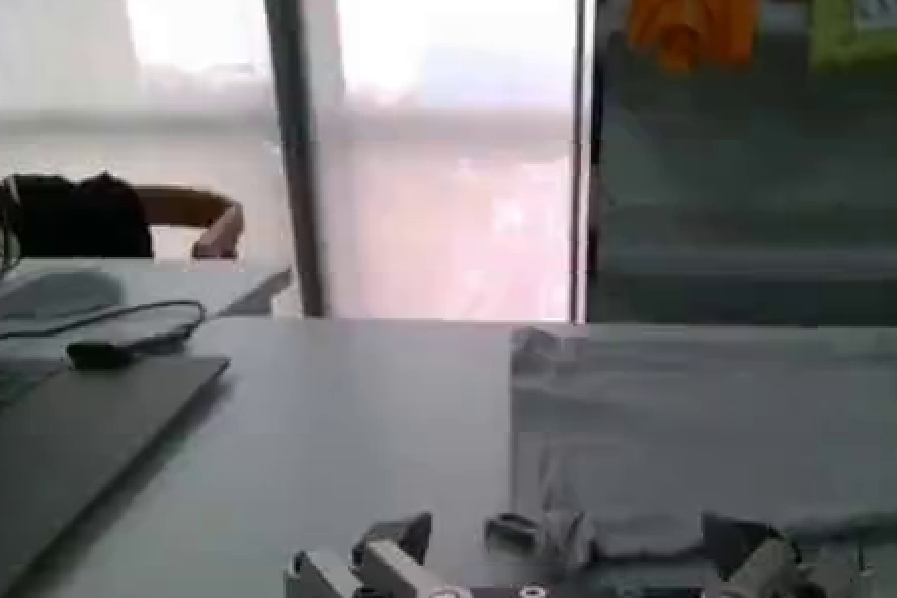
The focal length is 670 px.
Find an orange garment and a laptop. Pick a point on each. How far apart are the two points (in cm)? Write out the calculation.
Orange garment: at (691, 17), depth ≈ 94.1 cm
Laptop: at (11, 436), depth ≈ 35.2 cm
Offset across the image ≈ 73.1 cm
Depth offset = 94.1 - 35.2 = 58.9 cm
Straight-line distance = sqrt(offset across the image^2 + depth offset^2) = sqrt(73.1^2 + 58.9^2) = 93.9 cm
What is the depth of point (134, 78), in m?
1.629
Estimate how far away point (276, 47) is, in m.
1.560
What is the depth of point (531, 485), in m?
0.334
